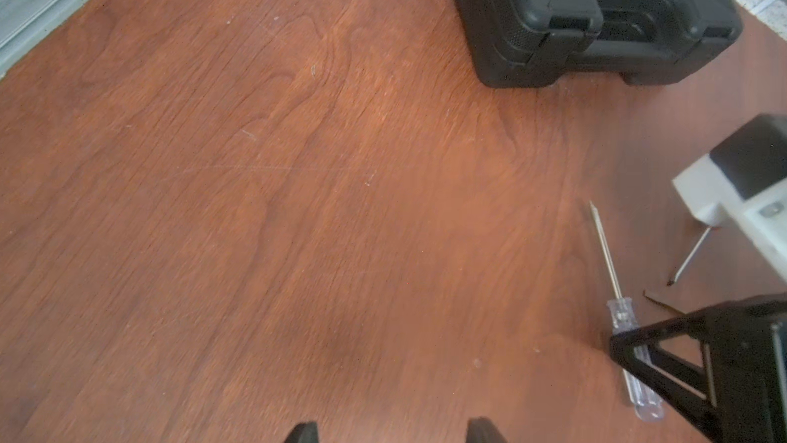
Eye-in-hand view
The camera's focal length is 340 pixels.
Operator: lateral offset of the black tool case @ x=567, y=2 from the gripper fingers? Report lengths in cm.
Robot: Around 11.7 centimeters right.
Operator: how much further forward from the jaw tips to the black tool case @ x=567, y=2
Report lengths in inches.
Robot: About 8.3 inches along the axis.
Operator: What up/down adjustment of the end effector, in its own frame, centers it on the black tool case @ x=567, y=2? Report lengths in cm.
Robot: Move 11.9 centimeters up.
